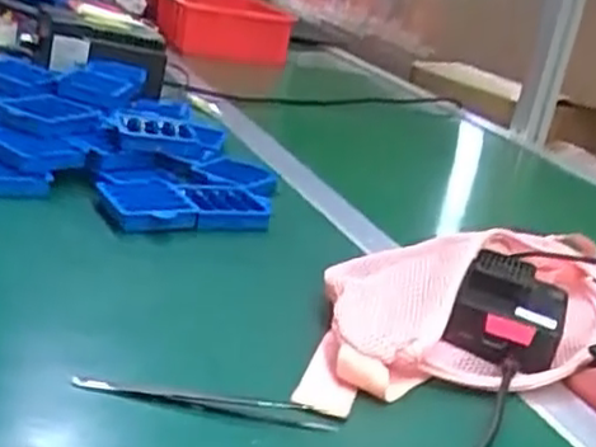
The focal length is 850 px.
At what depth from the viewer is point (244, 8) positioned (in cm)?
116.8

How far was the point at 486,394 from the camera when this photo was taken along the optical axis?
48.1 cm

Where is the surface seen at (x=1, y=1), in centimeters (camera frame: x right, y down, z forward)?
(-33.7, -25.3, 96.1)

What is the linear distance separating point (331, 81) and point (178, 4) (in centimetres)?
30.8

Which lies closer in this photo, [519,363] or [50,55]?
[519,363]

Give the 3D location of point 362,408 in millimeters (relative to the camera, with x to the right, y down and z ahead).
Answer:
(35, 99, 452)

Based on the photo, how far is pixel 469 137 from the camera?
5.829 feet

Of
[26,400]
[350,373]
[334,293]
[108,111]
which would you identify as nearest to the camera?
[26,400]

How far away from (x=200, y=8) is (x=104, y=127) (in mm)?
469

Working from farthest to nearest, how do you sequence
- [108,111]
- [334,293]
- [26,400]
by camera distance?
1. [108,111]
2. [334,293]
3. [26,400]

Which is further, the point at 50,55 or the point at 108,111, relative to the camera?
the point at 50,55

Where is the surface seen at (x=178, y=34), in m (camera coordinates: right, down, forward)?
(-0.192, -0.304, 1.362)

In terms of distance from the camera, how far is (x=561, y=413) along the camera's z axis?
488 mm

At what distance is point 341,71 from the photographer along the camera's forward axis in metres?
1.462

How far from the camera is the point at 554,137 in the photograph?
5.161 ft

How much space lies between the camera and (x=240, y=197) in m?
0.690

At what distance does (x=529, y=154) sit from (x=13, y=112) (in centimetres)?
65.0

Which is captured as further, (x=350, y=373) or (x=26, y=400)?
(x=350, y=373)

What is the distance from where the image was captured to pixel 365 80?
144.0cm

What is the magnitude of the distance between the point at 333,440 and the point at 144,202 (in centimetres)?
30.3

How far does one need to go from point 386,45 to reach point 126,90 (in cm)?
109.1

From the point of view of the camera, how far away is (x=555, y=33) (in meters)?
0.991

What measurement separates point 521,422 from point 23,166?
40.4 cm
